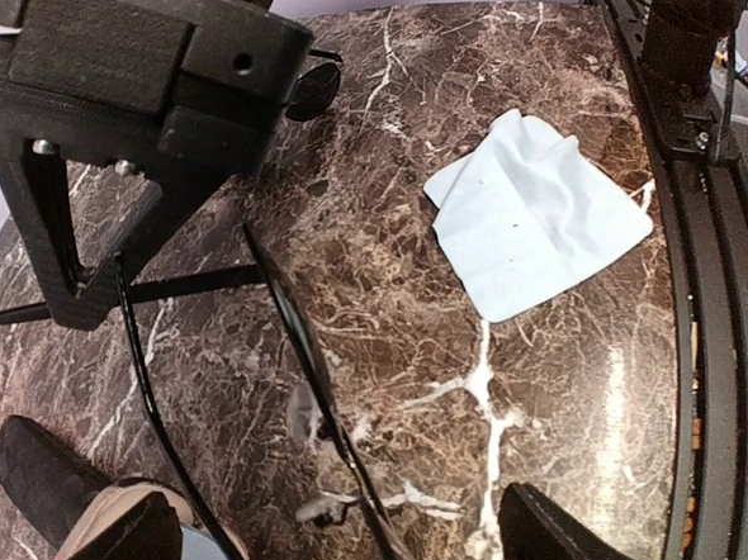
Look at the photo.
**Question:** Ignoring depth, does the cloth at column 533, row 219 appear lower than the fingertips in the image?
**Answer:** Nope.

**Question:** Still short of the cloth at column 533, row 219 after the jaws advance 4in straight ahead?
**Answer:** yep

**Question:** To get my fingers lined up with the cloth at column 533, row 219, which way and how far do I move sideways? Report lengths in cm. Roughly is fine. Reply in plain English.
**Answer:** Lining my fingers up with the cloth at column 533, row 219 takes a sideways move of 12cm right.

